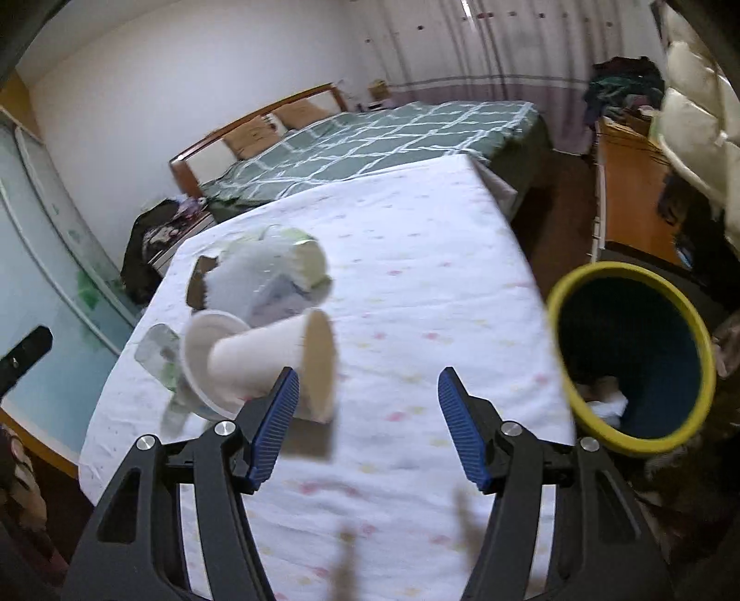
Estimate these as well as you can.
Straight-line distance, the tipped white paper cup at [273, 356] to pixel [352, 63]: 373.3 cm.
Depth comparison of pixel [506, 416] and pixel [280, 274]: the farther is pixel [280, 274].
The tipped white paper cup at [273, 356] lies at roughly 17.0 cm from the camera.
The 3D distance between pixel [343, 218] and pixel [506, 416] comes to 33.3 cm.
